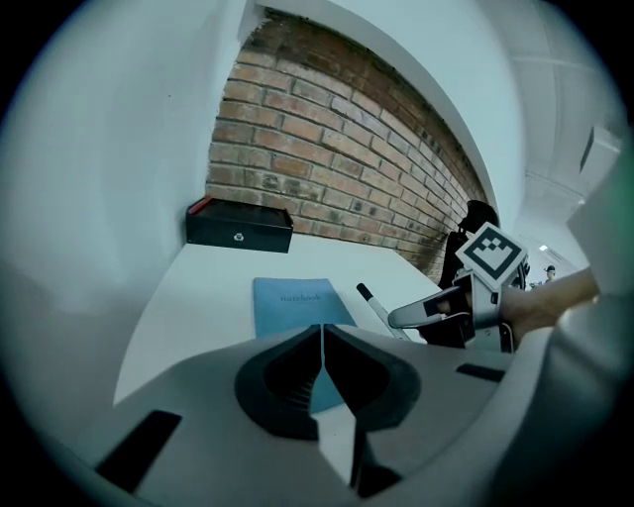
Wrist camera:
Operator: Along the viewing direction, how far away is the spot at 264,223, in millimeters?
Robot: 327 millimeters
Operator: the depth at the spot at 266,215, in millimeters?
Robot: 380 millimeters
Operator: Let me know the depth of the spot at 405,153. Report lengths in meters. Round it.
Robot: 0.50 meters
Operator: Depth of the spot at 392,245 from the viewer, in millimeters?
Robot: 725 millimeters
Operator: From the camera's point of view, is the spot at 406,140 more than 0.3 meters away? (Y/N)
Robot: Y
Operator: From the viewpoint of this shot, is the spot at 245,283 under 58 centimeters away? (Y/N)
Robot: Y
